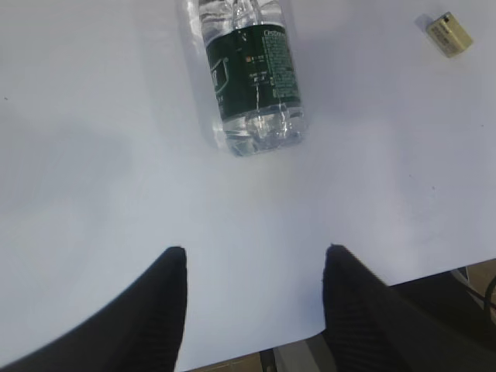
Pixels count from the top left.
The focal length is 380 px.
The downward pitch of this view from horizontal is 86 degrees.
